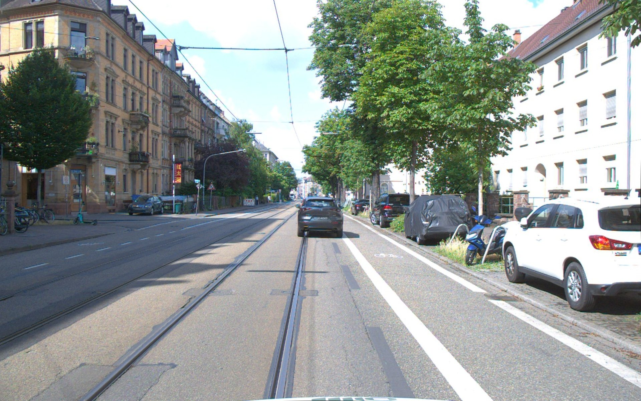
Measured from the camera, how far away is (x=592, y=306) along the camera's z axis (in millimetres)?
7816

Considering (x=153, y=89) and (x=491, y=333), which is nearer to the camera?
(x=491, y=333)

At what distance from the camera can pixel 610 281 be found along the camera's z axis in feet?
24.5

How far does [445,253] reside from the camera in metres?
15.3

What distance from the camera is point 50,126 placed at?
89.7ft

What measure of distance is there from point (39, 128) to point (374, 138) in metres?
20.4

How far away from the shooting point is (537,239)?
9.49 metres

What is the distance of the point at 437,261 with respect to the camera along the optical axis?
14082 mm

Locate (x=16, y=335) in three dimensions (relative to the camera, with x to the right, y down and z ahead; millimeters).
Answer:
(-3484, 1483, 6073)

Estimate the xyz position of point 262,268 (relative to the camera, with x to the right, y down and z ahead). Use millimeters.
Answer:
(-1359, 1461, 11680)

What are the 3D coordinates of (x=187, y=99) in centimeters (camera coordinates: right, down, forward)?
(-1915, -1297, 7484)

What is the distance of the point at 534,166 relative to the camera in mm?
35714

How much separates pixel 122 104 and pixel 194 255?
1535 inches

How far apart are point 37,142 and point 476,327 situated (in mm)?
26657

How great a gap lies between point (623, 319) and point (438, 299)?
2.58 metres

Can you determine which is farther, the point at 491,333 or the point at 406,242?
the point at 406,242

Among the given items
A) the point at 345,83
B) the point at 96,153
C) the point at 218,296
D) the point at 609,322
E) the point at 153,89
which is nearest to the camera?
the point at 609,322

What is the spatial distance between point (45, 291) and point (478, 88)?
36.8 ft

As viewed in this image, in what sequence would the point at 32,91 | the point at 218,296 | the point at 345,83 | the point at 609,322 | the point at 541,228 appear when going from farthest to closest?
the point at 345,83 → the point at 32,91 → the point at 541,228 → the point at 218,296 → the point at 609,322

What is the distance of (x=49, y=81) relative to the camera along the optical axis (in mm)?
28629

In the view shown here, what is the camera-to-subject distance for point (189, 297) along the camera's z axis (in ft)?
27.4

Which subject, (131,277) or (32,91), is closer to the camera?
(131,277)

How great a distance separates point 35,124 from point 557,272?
27.0 metres
